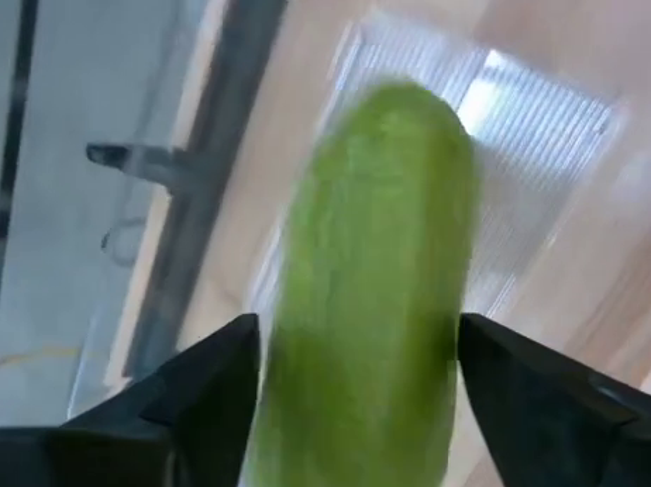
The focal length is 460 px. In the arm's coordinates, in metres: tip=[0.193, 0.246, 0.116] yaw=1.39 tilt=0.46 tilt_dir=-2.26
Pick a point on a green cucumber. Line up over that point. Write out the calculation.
Green cucumber: pixel (376, 282)
Spot straight below the gripper: (359, 337)
Error right in the picture ≈ 0.007 m
Error up in the picture ≈ 0.016 m
Picture right, in the arm's axes = (cos(yaw), sin(yaw)) = (cos(1.39), sin(1.39)) = (0.180, 0.984)
Picture up, in the arm's axes = (-sin(yaw), cos(yaw)) = (-0.984, 0.180)
Move = error right · picture right + error up · picture up = 0.007 · (0.180, 0.984) + 0.016 · (-0.984, 0.180) = (-0.014, 0.010) m
Goal = tip + move = (0.193, 0.246) + (-0.014, 0.010) = (0.179, 0.256) m
Distance to move = √((-0.014)² + 0.010²) = 0.017 m
Lined up before the move (within 0.02 m)? 0.017 < 0.02, so yes
